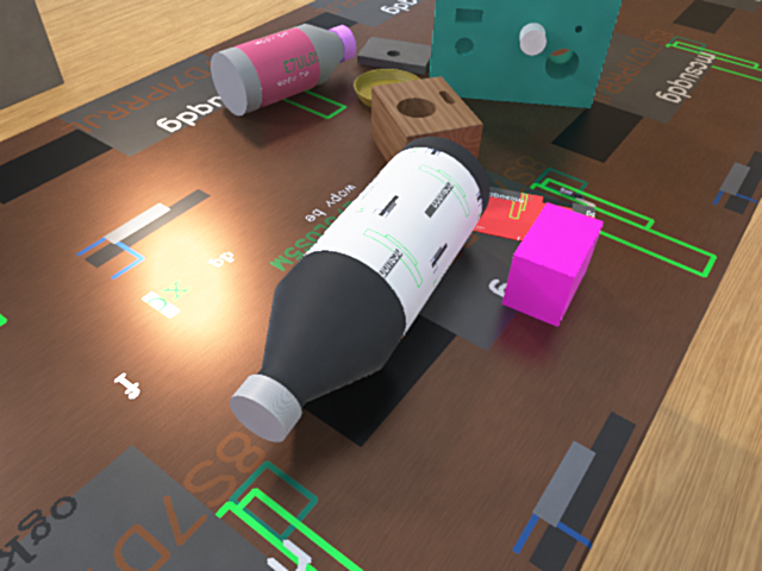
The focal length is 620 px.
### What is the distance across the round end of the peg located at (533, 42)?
2.0 centimetres

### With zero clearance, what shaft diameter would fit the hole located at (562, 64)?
2.8 centimetres

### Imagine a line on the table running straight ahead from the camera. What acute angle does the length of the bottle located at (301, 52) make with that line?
46°

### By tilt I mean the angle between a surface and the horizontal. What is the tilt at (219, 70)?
90°

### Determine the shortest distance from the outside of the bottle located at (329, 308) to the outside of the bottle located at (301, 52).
15.9 centimetres

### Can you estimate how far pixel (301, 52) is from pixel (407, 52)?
12.7 centimetres

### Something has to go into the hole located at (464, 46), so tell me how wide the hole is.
1.6 centimetres

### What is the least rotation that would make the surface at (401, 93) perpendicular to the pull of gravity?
1°

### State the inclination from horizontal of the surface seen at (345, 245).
8°

